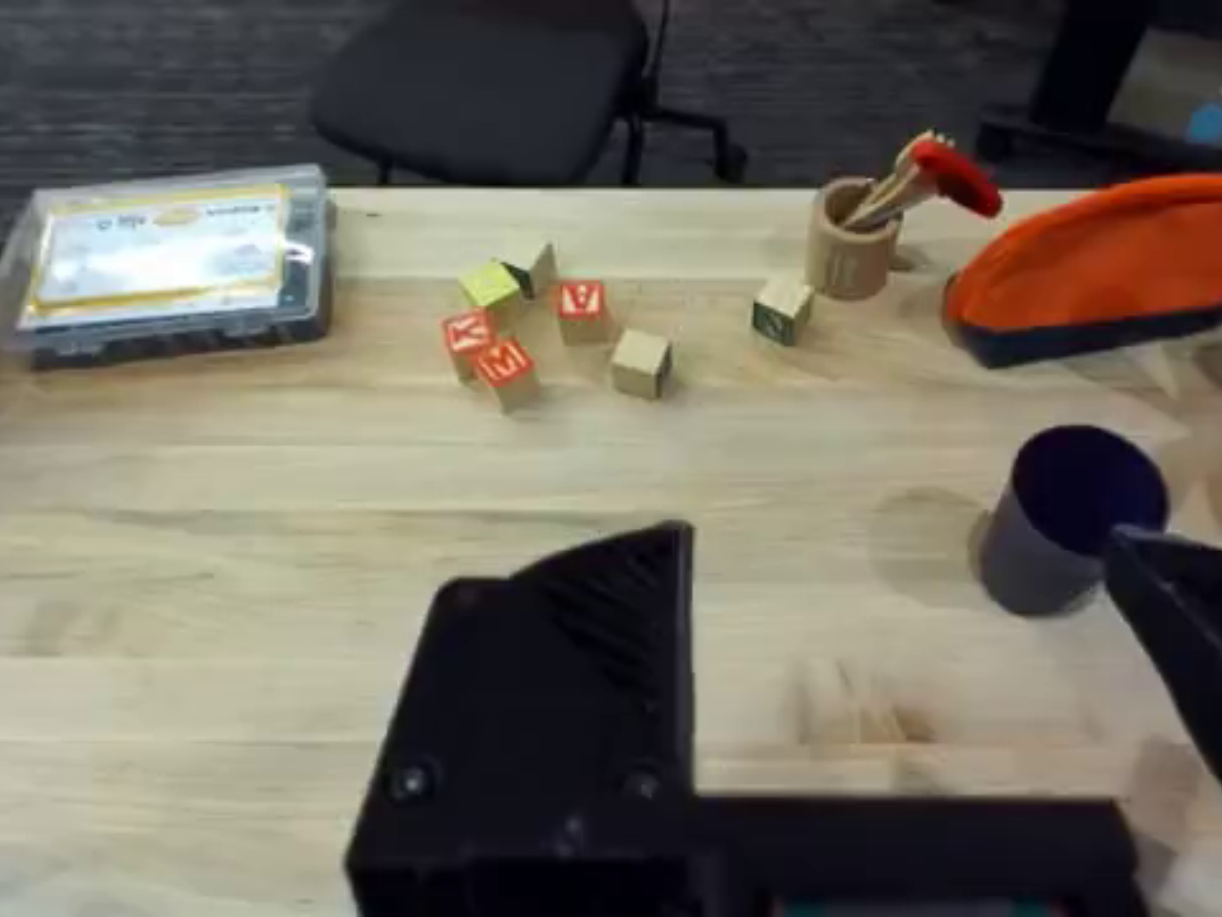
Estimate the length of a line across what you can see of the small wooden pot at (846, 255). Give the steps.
Real size: about 5.5 cm
Opposite edges: (811, 233), (895, 245)
Apparent size = sqrt((895 - 811)^2 + (245 - 233)^2) = 85 px
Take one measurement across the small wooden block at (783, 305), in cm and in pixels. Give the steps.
Real size: about 4.1 cm
Opposite edges: (768, 337), (796, 280)
Apparent size = sqrt((796 - 768)^2 + (337 - 280)^2) = 64 px
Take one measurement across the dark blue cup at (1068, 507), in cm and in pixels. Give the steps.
Real size: about 10.8 cm
Opposite edges: (983, 582), (1136, 448)
Apparent size = sqrt((1136 - 983)^2 + (582 - 448)^2) = 203 px
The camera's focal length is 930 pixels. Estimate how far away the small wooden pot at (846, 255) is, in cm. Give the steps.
Distance from the camera = focal length * real size / apparent size = 930 * 5.5 / 85 = 60.2 cm
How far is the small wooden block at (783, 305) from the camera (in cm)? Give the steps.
Distance from the camera = focal length * real size / apparent size = 930 * 4.1 / 64 = 59.6 cm
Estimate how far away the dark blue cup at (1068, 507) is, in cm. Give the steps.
Distance from the camera = focal length * real size / apparent size = 930 * 10.8 / 203 = 49.5 cm
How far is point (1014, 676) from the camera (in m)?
0.512
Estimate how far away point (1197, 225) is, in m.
0.576
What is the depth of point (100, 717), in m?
0.502
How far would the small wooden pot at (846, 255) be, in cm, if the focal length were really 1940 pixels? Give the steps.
Distance from the camera = focal length * real size / apparent size = 1940 * 5.5 / 85 = 125.5 cm
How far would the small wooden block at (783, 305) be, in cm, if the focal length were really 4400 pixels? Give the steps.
Distance from the camera = focal length * real size / apparent size = 4400 * 4.1 / 64 = 281.9 cm
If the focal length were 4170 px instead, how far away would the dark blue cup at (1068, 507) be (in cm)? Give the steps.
Distance from the camera = focal length * real size / apparent size = 4170 * 10.8 / 203 = 221.9 cm
